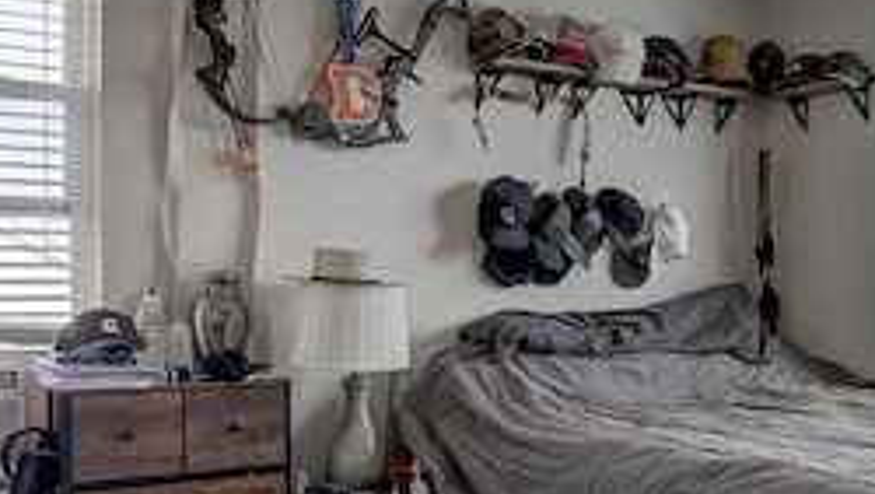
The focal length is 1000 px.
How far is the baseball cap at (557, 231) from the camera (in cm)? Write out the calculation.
Edges: (558, 190), (560, 283)
Physical size ≈ 33.2 cm
Apparent size = √((560 - 558)² + (283 - 190)²) = 93 px
Depth = focal length × physical size / apparent size = 1000 × 33.2 / 93 = 357.0 cm
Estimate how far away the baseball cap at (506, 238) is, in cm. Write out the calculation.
Edges: (508, 175), (502, 287)
Physical size ≈ 39.2 cm
Apparent size = √((508 - 502)² + (287 - 175)²) = 112 px
Depth = focal length × physical size / apparent size = 1000 × 39.2 / 112 = 350.0 cm
